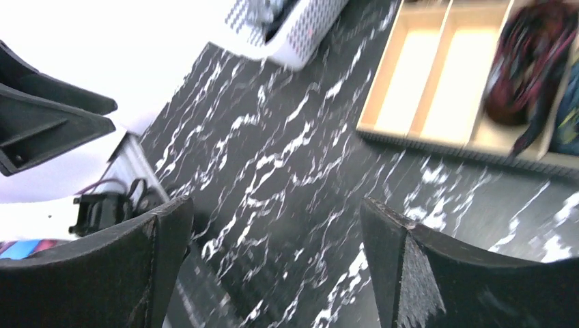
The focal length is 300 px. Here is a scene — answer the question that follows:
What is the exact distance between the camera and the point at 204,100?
0.620m

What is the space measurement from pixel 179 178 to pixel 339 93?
35.5cm

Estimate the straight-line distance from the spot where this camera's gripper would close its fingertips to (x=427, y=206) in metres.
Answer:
0.247

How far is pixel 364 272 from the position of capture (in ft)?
1.145

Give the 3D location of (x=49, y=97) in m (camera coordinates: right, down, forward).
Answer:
(-0.260, -0.075, 0.317)

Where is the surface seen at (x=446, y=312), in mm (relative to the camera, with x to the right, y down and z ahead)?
(37, 34, 69)

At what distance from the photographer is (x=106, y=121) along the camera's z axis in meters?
0.266

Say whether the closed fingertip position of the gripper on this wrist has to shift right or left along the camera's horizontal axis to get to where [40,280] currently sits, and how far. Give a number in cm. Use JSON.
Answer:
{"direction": "left", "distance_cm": 4.2}

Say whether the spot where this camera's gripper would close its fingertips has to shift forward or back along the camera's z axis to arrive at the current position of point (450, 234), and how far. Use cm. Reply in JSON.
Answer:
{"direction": "forward", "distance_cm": 16.4}

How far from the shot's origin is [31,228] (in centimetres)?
43.0

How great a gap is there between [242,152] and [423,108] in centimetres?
29.7

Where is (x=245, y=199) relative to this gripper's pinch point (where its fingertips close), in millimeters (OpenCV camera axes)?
(-64, 36, 331)

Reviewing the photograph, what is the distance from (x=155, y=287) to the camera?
10.8 centimetres

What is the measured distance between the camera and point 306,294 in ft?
1.243

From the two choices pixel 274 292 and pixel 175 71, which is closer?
pixel 274 292

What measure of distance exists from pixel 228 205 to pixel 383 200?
0.844 ft

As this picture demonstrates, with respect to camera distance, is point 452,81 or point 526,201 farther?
point 452,81

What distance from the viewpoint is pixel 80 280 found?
0.227ft

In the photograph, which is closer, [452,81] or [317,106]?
[452,81]

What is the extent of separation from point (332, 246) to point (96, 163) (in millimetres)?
668

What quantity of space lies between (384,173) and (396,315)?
0.936ft

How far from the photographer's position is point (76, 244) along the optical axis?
0.086 metres

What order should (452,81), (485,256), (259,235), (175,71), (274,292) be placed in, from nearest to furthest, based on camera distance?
(485,256) < (452,81) < (274,292) < (259,235) < (175,71)

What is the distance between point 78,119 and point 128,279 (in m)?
0.224

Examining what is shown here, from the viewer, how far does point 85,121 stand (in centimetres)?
25.7

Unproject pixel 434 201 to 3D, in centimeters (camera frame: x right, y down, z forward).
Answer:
(16.2, 3.8, 33.1)

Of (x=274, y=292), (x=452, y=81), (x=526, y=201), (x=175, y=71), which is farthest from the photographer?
(x=175, y=71)
